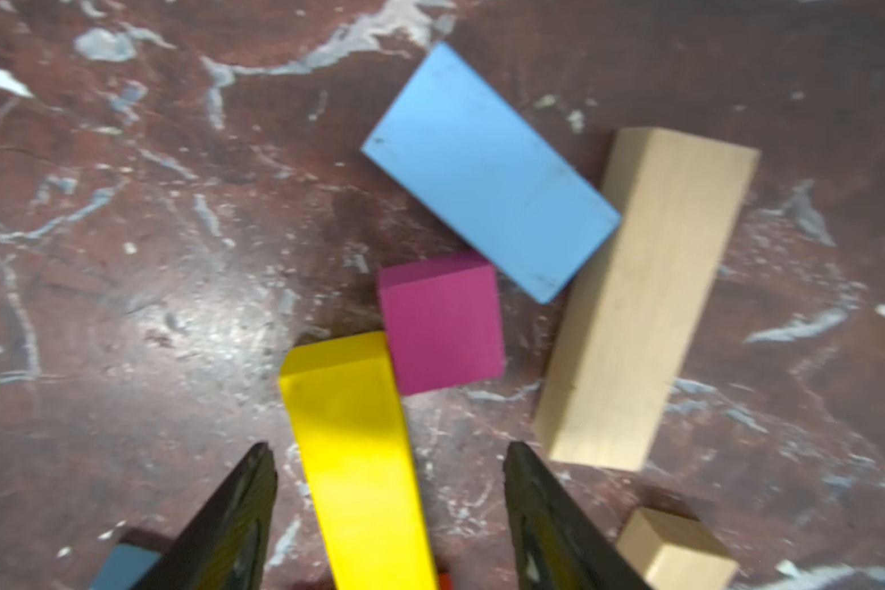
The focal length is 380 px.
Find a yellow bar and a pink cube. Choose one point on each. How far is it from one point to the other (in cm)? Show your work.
Yellow bar: pixel (337, 385), depth ~ 10.2 cm
Pink cube: pixel (436, 295), depth ~ 9.9 cm
Difference across the image ~ 3.4 cm
Depth difference = 10.2 - 9.9 = 0.3 cm
Distance = sqrt(difference across the image**2 + depth difference**2) = sqrt(3.4**2 + 0.3**2) = 3.4 cm
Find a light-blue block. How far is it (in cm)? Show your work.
Pixel: (451, 141)
Edges: (400, 94), (587, 259)
Size in pixels = sqrt((587 - 400)**2 + (259 - 94)**2) = 249 px
Real size ~ 6.0 cm
Distance = focal length * real size / size in pixels = 380 * 6.0 / 249 = 9.2 cm
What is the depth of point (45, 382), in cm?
11.3
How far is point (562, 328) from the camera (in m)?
0.12
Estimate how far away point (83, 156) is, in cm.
9.9
